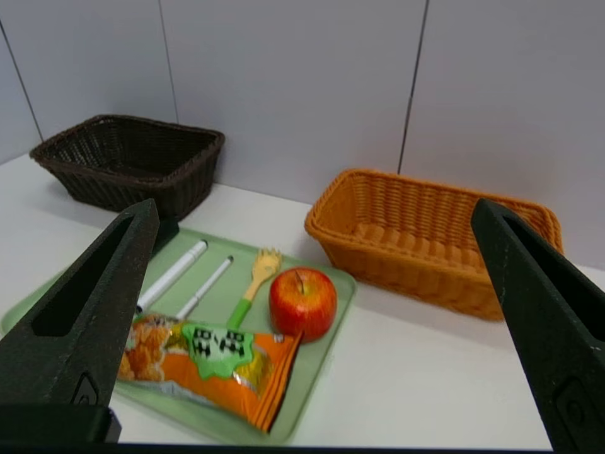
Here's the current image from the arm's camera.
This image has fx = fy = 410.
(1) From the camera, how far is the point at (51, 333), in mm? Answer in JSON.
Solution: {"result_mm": 80}
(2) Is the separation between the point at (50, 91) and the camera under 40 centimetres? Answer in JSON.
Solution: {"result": false}
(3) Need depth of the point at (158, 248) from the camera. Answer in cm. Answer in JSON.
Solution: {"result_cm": 59.5}
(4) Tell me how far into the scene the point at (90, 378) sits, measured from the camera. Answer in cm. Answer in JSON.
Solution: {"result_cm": 7.7}
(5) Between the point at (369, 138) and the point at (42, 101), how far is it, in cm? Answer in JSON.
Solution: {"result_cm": 68.7}
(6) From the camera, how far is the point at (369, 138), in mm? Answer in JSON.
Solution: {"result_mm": 611}
